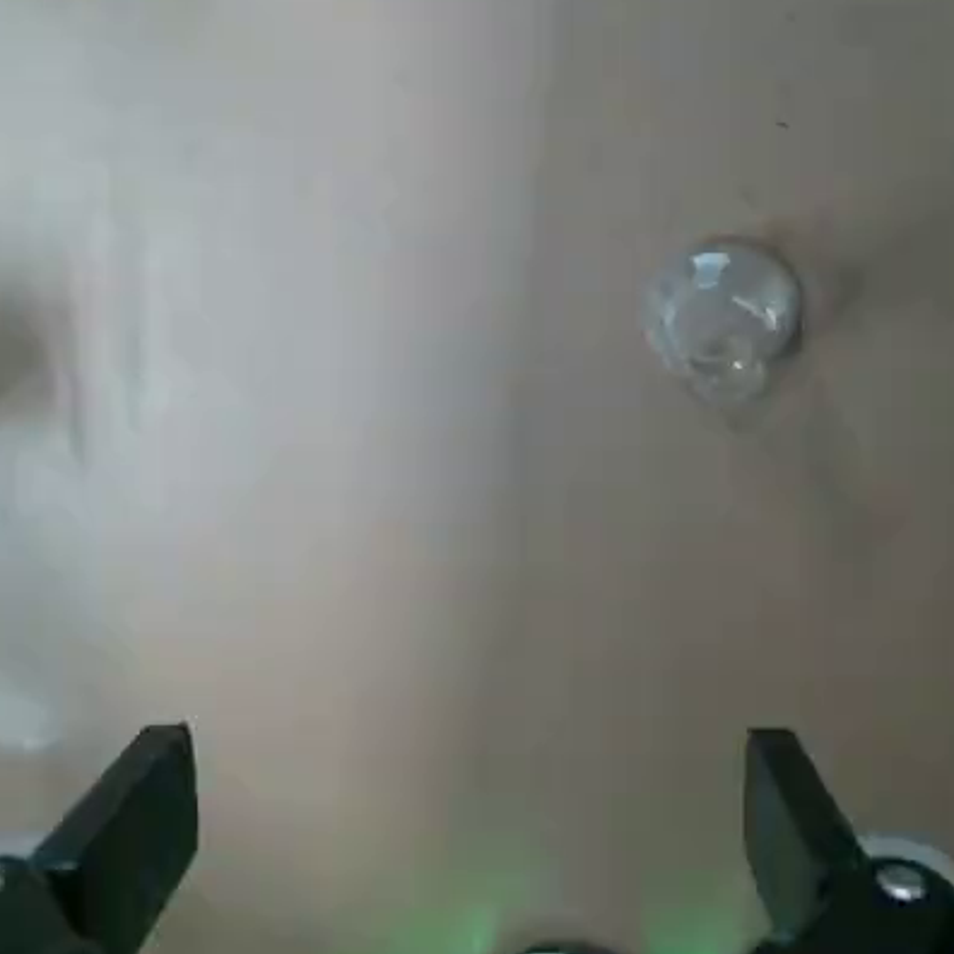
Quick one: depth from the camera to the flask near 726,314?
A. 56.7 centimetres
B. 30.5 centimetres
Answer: A
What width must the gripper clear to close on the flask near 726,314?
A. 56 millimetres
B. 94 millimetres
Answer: B
